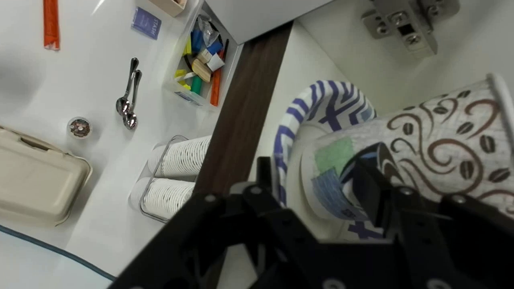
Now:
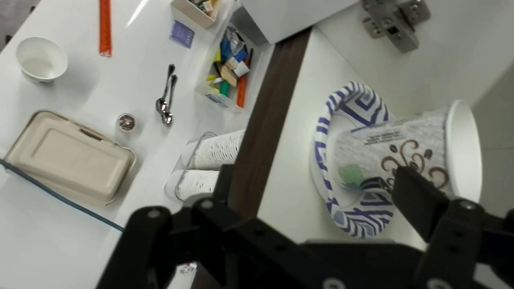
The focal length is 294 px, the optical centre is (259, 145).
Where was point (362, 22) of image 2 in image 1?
[362, 16]
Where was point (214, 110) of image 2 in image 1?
[185, 108]
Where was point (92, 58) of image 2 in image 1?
[36, 52]
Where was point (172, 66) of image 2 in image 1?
[135, 60]
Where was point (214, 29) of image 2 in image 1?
[184, 17]
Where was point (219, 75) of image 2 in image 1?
[190, 70]
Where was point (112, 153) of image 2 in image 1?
[61, 165]
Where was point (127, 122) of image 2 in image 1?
[79, 127]
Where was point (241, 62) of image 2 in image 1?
[216, 54]
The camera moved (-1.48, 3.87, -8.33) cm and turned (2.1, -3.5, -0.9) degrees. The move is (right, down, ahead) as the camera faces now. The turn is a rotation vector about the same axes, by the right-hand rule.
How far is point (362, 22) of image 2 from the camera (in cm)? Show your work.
Same point in image 1: (362, 16)
Lens distortion: small
Corrected for the turn = (362, 16) rotated by (-2.1, 3.5, 0.9) degrees = (383, 28)
Parallax in x = 383 - 362 = 21 px
Pixels from centre = 383 - 259 = 124 px
Depth = (focal length · move right - pixels from centre · move ahead) / parallax = (294 · (-1.48) - 124 · (-8.33)) / 21 = (-435.12 - (-1032.92)) / 21 = 597.8 / 21 = 28.5 cm
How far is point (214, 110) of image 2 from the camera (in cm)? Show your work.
Same point in image 1: (185, 108)
Lens distortion: small
Corrected for the turn = (185, 108) rotated by (-2.1, 3.5, 0.9) degrees = (205, 118)
Parallax in x = 205 - 214 = -9 px, too small to triangulate
Estimated depth ≈ 100.5 cm
